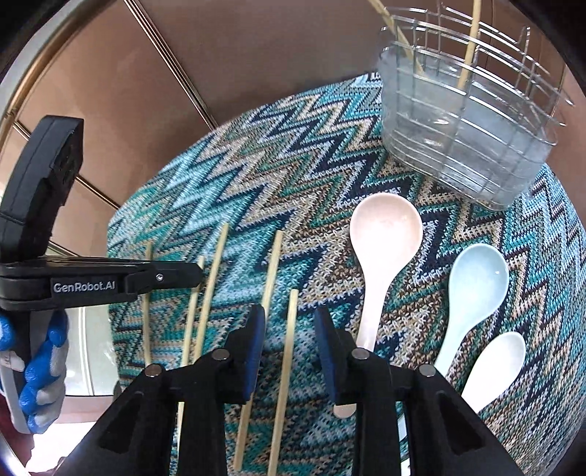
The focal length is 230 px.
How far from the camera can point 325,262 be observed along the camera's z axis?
6.28 inches

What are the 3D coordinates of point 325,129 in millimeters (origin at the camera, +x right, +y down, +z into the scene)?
(38, -132, 209)

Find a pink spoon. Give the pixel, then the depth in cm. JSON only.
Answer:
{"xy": [381, 242], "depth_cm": 14.1}

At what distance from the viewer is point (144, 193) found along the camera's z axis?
0.24 metres

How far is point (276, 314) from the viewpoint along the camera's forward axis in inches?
6.06

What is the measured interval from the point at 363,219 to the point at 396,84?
0.335 feet

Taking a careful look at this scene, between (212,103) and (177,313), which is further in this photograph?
(212,103)

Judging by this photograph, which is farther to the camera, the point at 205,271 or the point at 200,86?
the point at 200,86

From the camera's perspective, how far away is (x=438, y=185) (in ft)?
0.52

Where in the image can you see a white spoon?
[498, 362]

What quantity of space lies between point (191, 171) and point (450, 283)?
0.27 metres

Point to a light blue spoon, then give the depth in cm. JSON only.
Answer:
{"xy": [476, 282], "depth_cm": 11.2}

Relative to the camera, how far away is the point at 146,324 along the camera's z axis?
6.89 inches

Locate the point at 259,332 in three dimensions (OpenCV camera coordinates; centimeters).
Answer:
(-1.4, 3.6, 9.9)

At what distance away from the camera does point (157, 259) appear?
0.655 feet

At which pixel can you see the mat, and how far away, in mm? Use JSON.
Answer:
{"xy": [256, 175], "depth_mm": 204}

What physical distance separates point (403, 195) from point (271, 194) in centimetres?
11.2

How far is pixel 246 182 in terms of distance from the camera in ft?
0.67

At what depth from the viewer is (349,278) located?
0.498 ft

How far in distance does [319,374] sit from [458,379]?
0.10 metres

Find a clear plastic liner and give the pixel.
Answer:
(472, 131)
